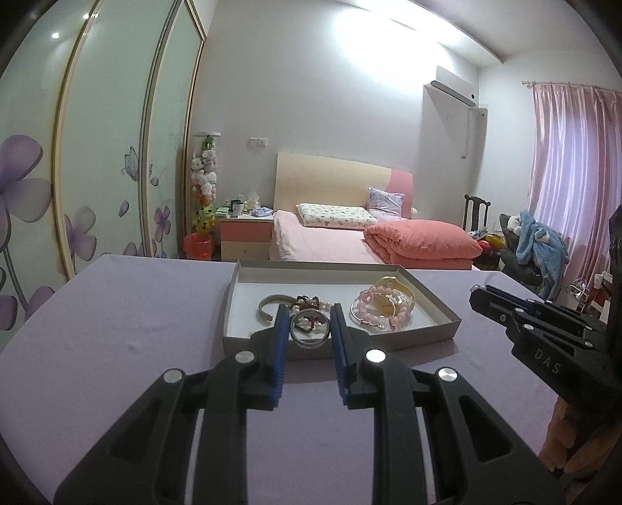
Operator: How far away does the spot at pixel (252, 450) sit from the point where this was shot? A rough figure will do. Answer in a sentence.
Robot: It's roughly 14 centimeters from the lens.
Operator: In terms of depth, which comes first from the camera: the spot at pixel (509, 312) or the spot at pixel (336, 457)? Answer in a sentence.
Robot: The spot at pixel (509, 312) is closer.
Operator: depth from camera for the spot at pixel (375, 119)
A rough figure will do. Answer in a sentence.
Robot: It's roughly 215 centimeters from the lens.
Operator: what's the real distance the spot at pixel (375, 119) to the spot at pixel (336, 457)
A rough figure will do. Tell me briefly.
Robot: approx 263 centimeters
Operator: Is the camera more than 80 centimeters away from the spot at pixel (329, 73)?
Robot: yes
